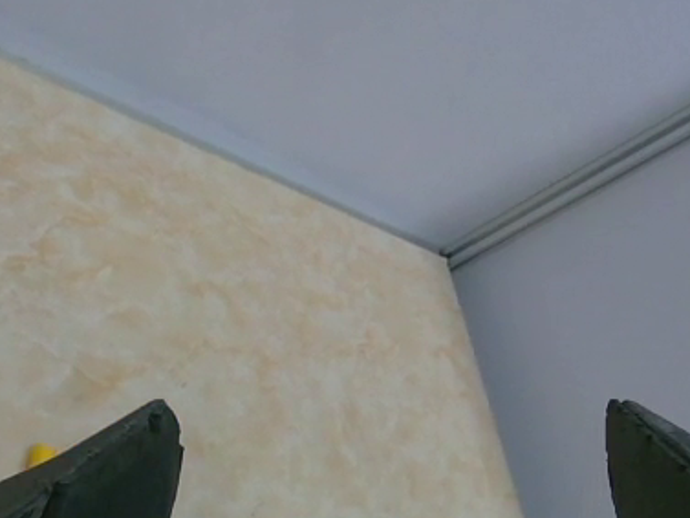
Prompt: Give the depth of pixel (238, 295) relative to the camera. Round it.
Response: 63 centimetres

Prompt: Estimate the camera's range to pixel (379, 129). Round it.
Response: 77 centimetres

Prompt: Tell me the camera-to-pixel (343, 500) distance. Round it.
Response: 60 centimetres

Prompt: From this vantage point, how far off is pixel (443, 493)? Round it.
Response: 71 centimetres

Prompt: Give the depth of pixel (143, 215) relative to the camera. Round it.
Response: 59 centimetres

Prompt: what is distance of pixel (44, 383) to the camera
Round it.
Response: 45 centimetres

